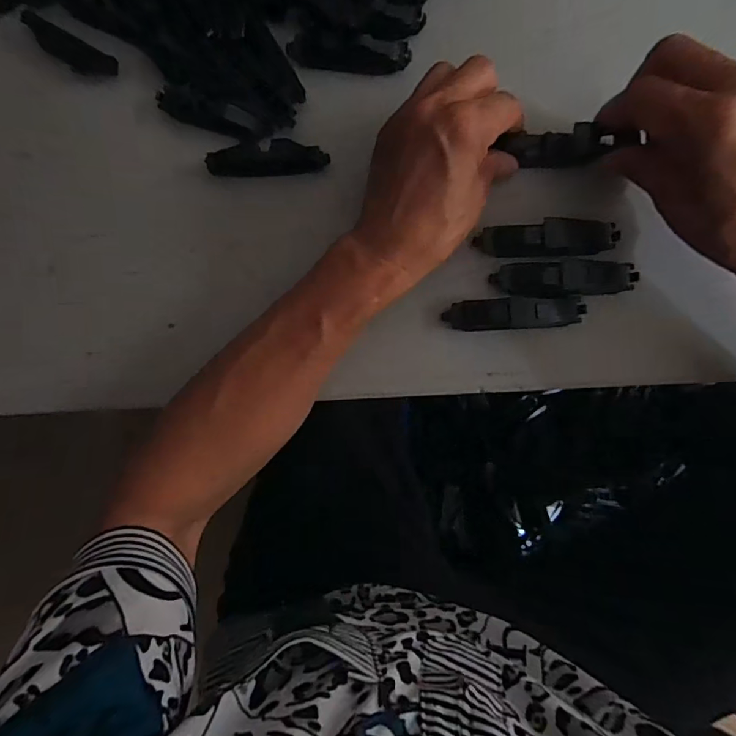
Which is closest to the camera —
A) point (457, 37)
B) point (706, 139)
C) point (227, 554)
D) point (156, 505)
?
point (706, 139)

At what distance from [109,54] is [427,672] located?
444 millimetres

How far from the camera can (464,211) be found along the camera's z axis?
0.256 metres

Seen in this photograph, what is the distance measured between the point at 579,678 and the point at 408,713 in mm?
136

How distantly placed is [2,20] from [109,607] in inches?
16.13

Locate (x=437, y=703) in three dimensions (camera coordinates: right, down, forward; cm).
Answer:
(3.2, 15.8, 24.7)

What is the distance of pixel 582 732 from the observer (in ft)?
0.818

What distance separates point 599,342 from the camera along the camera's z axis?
1.020 feet

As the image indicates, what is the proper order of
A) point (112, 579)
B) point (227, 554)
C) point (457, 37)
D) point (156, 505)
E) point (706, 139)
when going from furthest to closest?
1. point (227, 554)
2. point (457, 37)
3. point (156, 505)
4. point (112, 579)
5. point (706, 139)

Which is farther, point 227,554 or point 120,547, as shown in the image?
point 227,554

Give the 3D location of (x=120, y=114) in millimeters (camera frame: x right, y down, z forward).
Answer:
(-172, -177, 319)

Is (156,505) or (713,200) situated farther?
(156,505)

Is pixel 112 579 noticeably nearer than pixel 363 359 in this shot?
Yes

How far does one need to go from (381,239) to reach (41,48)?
29.8 centimetres

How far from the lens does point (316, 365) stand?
0.279 m

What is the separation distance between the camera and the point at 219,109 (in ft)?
0.998

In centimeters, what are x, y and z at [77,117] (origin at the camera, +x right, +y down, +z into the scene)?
(-20.1, -17.4, 31.6)

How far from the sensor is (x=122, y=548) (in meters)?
0.252

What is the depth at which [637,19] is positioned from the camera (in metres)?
0.281

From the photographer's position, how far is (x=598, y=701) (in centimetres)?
30.4

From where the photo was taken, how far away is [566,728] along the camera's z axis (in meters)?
0.253

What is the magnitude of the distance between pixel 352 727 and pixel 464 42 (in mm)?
378

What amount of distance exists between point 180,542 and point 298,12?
0.341 m
